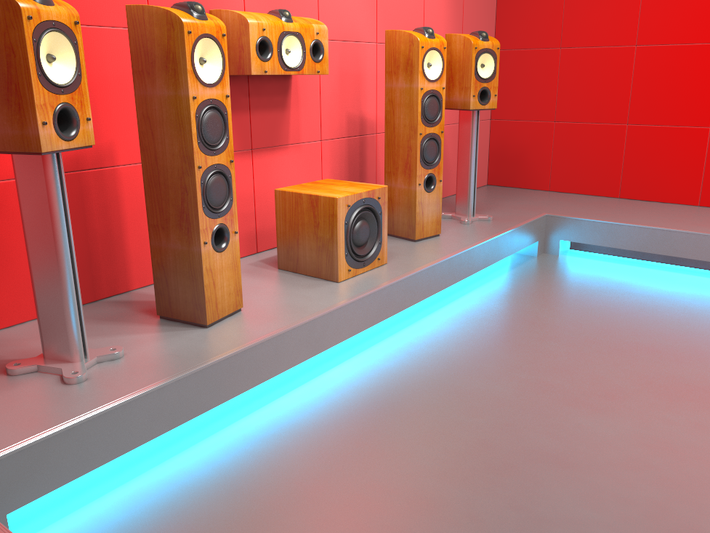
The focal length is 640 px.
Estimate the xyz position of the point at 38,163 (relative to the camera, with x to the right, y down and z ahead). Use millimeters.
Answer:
(-850, -276, 1737)

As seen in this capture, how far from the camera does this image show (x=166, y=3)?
2515 millimetres

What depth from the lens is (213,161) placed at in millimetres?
2123

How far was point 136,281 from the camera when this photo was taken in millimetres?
2613

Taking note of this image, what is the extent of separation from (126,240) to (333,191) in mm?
852

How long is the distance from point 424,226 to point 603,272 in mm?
1114

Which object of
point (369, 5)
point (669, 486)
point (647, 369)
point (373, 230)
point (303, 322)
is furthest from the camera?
point (369, 5)

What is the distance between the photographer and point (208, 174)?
2.11 metres

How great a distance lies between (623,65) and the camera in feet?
13.9

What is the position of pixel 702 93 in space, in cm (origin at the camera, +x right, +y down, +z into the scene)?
(217, -108, 402)

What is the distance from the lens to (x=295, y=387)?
2.33 metres

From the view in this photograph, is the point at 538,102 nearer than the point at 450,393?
No

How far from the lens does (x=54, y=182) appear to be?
5.75 ft

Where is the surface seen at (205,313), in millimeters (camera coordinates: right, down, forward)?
(-509, 161, 2192)

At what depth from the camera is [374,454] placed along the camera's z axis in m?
1.91

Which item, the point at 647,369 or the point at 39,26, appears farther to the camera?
the point at 647,369

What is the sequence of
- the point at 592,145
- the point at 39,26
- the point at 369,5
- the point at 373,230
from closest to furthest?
the point at 39,26 → the point at 373,230 → the point at 369,5 → the point at 592,145

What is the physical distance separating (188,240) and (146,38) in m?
0.64

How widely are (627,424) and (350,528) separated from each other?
1009 mm

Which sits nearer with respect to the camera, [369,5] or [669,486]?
[669,486]

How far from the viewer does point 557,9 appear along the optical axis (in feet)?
14.5

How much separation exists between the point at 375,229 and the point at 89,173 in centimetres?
117

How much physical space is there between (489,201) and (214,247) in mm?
2631
